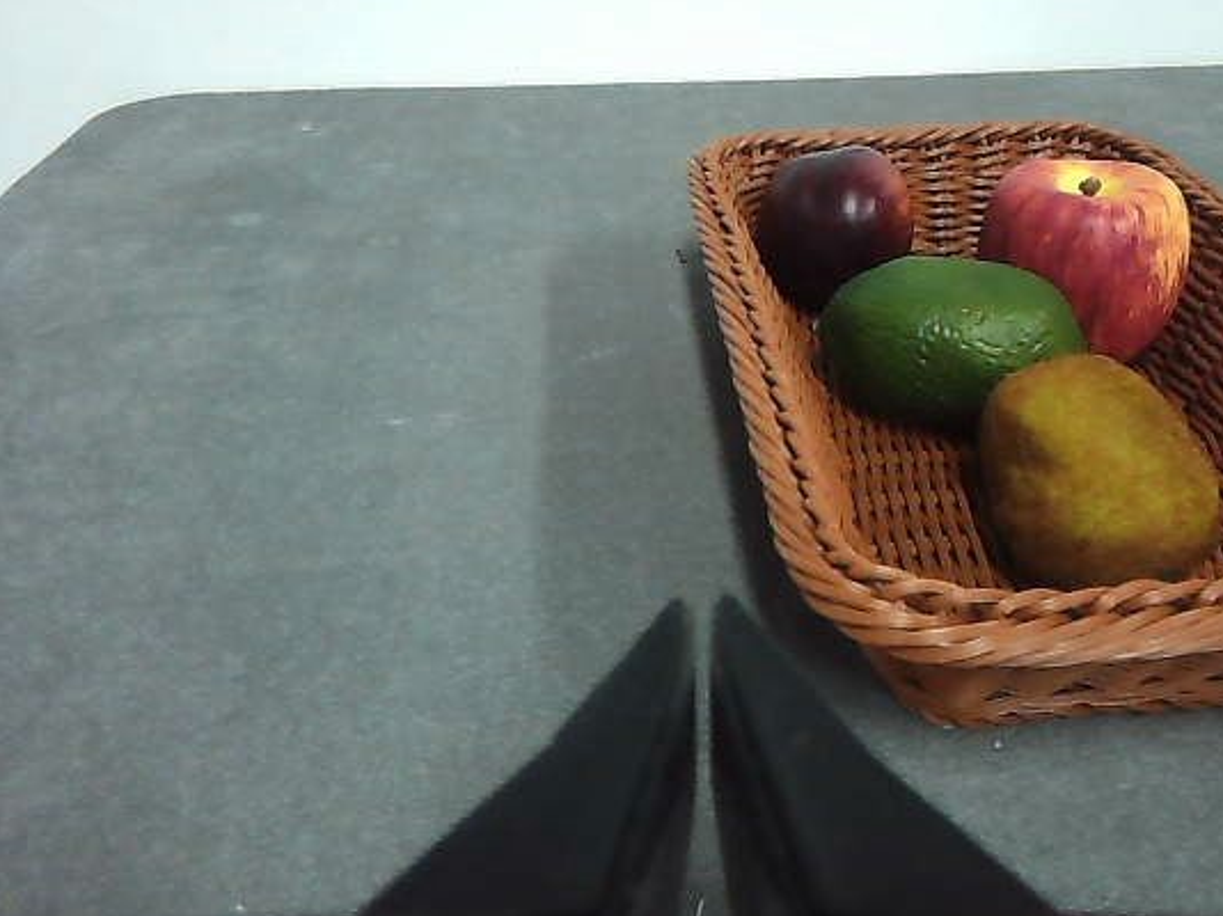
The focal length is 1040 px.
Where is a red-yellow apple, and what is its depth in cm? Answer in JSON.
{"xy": [1102, 227], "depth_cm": 34.1}
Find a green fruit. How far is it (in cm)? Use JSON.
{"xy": [924, 333], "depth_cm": 31.7}
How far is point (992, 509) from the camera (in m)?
0.290
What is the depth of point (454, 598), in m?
0.292
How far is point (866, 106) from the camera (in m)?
0.673
